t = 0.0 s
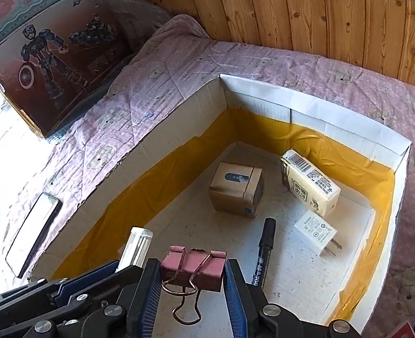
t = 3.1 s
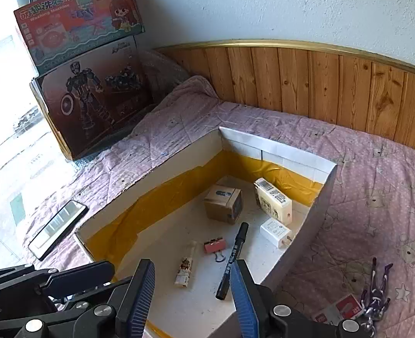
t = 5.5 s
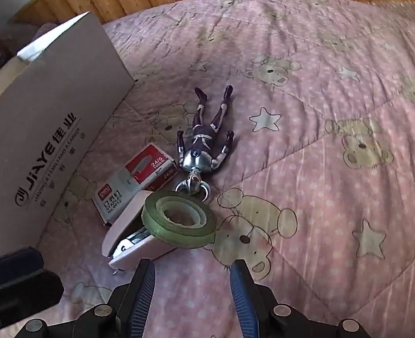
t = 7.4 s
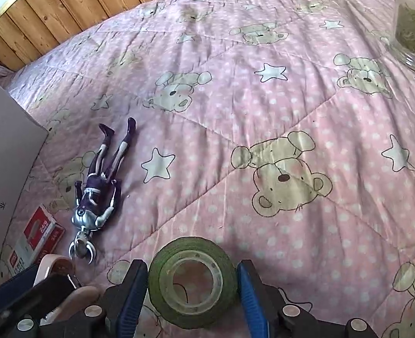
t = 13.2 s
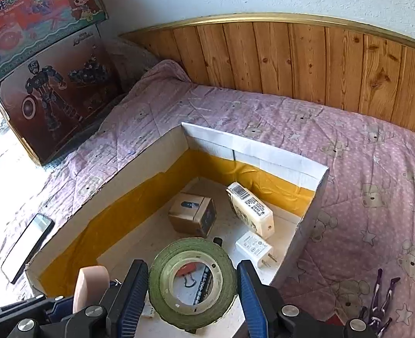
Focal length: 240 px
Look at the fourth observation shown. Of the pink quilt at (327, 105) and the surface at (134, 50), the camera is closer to the pink quilt at (327, 105).
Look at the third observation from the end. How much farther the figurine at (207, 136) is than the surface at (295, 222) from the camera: 4.3 centimetres.
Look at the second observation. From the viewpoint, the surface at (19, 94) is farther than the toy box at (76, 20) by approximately 240.8 centimetres.
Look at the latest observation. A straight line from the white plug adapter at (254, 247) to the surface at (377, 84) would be 47.3 centimetres long.
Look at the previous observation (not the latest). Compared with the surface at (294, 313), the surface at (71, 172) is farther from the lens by 12.2 centimetres.
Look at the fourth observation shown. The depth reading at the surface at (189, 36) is 26.7 centimetres.
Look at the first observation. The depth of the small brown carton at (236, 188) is 24.9 centimetres.
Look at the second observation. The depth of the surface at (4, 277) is 10.7 centimetres.
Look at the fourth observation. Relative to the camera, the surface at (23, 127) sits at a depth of 21.0 centimetres.
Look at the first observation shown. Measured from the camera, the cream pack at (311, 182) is 22.5 centimetres away.
